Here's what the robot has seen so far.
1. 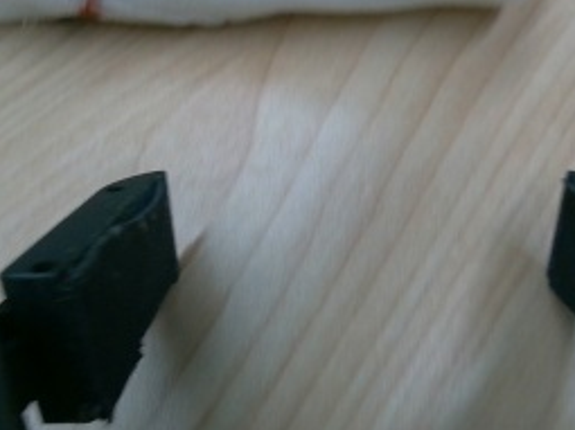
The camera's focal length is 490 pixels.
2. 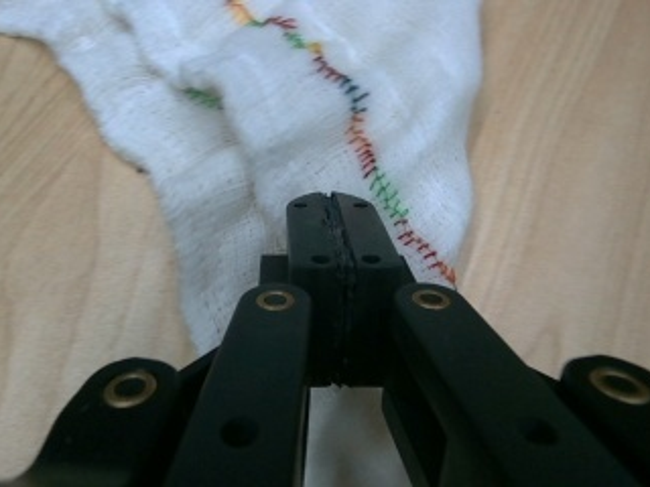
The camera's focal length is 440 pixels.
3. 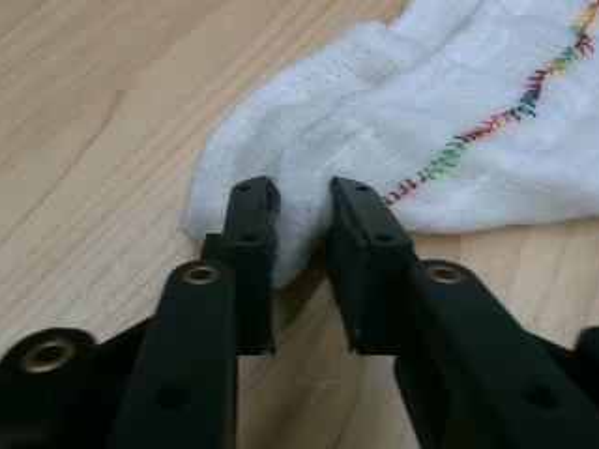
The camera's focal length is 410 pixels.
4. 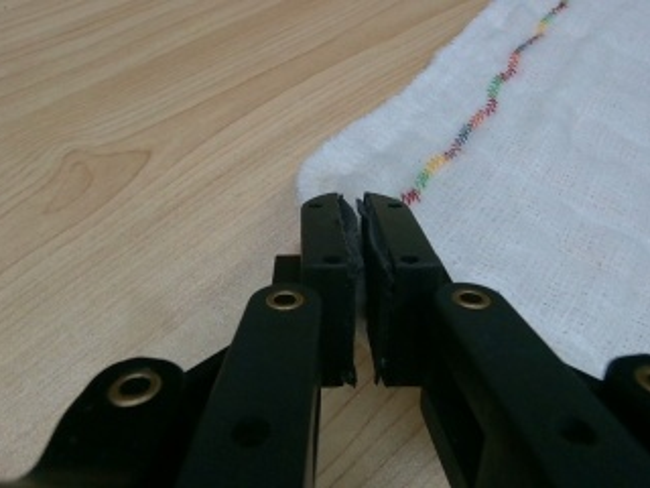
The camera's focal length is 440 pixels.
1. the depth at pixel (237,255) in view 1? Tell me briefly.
The depth is 4.1 inches.
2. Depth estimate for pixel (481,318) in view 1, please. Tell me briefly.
Roughly 3.7 inches from the viewpoint.
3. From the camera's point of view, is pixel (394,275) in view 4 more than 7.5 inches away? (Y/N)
N
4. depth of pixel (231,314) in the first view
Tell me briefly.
I'd say 3.9 inches.
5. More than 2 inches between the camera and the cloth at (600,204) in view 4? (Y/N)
Y
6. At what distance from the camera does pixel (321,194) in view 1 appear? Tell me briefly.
Its depth is about 4.2 inches.
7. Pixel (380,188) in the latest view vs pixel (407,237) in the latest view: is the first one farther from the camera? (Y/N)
Y
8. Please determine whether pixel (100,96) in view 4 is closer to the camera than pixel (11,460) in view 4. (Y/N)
N
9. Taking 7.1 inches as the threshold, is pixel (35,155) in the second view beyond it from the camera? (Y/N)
N
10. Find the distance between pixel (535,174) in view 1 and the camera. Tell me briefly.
The depth is 4.2 inches.
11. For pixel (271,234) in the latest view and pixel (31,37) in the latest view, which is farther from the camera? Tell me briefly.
Pixel (31,37) in the latest view.
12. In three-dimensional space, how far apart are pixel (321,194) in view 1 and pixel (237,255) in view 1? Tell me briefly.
~0.9 inches
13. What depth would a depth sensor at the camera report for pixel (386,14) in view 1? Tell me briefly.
5.1 inches.
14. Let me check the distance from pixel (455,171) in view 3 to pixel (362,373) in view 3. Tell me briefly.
Straight line: 2.2 inches.
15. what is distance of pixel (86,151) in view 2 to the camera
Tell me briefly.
4.8 inches.
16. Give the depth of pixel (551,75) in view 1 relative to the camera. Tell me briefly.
Close to 4.6 inches.
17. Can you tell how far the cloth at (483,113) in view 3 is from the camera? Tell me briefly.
Depth: 4.4 inches.
